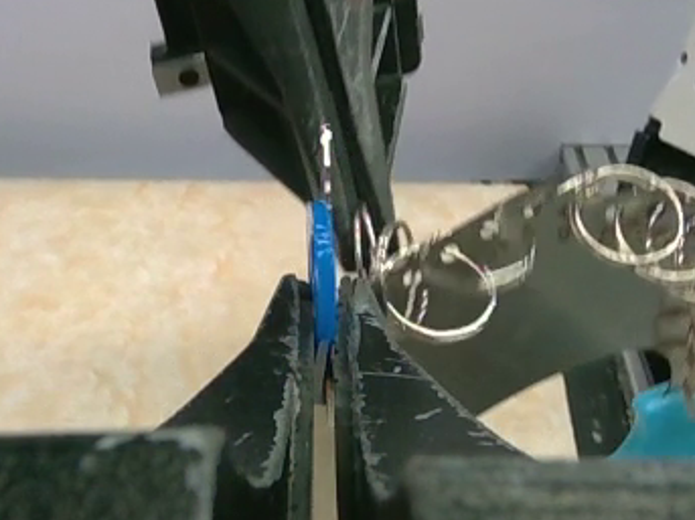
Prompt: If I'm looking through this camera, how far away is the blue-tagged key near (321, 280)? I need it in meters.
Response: ~0.125 meters

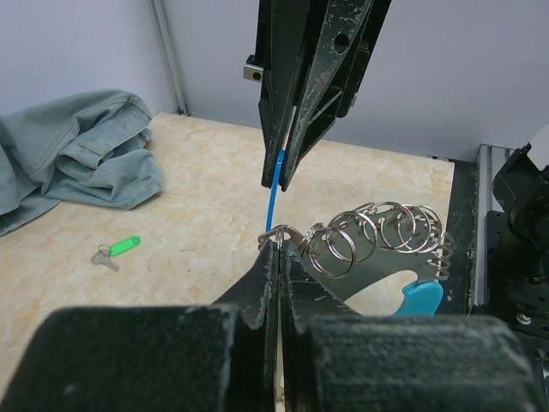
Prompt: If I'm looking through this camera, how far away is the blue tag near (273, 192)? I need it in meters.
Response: ~0.180 meters

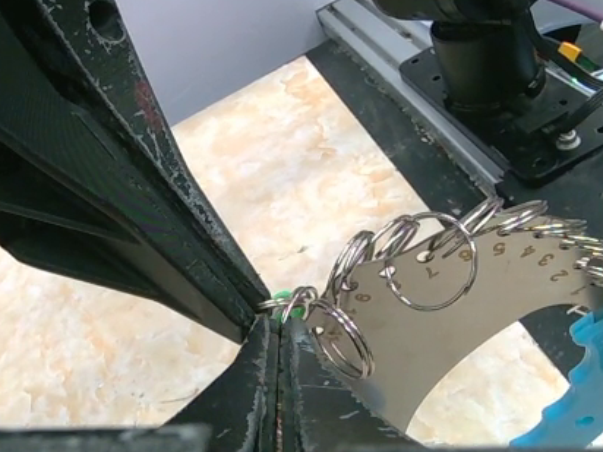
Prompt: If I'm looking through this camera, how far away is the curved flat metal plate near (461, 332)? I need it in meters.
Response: ~0.153 meters

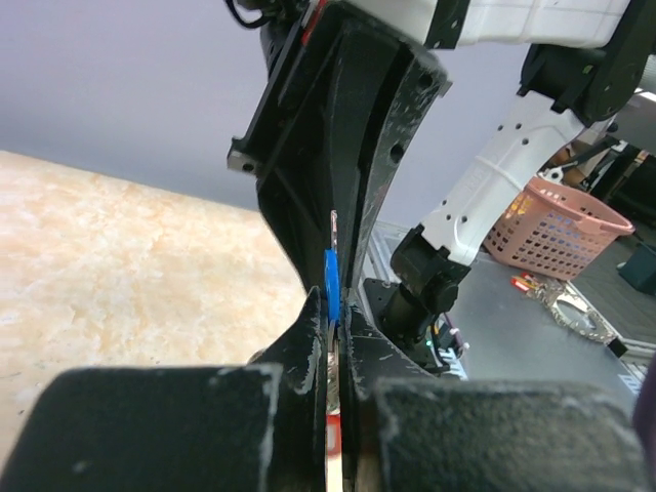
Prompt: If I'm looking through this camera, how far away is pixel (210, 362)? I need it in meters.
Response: ~0.415 meters

